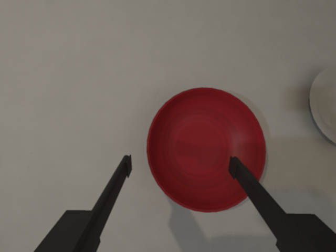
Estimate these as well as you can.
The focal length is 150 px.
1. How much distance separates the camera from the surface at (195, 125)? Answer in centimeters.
23.5 cm
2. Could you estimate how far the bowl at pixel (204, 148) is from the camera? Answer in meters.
0.232 m
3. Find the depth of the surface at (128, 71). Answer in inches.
9.4 in
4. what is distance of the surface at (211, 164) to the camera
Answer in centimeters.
22.9 cm
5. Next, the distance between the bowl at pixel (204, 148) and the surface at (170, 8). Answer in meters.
0.250 m
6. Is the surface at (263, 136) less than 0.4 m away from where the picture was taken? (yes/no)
yes
